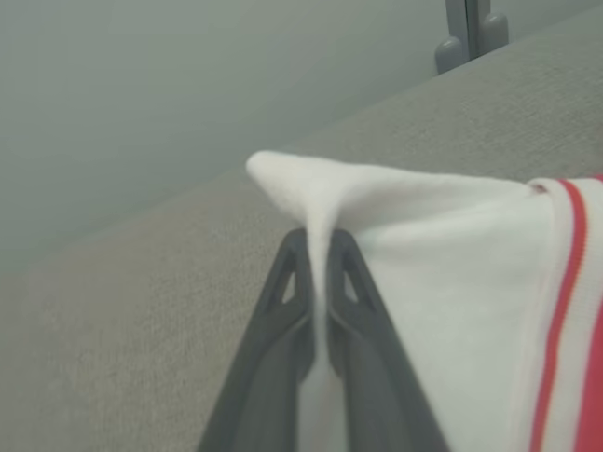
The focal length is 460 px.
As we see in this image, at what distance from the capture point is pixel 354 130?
32.9cm

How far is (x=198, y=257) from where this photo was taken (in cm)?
28.5

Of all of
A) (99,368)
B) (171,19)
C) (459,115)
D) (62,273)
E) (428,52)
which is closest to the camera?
(99,368)

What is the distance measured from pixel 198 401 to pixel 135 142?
1.399 ft

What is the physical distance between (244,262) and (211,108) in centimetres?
35.2

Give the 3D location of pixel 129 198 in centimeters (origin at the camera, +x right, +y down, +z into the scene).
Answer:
(-22.5, -3.6, 61.4)

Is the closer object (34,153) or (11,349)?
(11,349)

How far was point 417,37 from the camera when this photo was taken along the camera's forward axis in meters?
0.579

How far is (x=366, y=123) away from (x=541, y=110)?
0.118 metres

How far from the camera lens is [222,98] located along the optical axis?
0.561m

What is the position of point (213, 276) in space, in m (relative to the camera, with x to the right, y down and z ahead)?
(-0.049, 0.028, 0.267)

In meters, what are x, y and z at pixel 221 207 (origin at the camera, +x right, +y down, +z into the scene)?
(-0.054, -0.012, 0.319)

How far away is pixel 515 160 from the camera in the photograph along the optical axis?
0.239 metres

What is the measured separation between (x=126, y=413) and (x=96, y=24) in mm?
407

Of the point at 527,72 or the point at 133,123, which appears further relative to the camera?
the point at 133,123

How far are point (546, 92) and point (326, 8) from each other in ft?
1.078

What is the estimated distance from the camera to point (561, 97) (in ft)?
0.861

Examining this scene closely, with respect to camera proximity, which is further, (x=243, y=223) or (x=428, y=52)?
(x=428, y=52)

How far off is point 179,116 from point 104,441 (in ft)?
1.364

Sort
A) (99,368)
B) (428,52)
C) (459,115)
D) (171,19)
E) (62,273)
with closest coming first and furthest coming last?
(99,368) → (459,115) → (62,273) → (171,19) → (428,52)

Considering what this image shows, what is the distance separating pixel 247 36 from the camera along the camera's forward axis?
0.520 metres

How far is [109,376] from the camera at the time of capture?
24.5 centimetres

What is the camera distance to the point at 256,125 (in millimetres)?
596
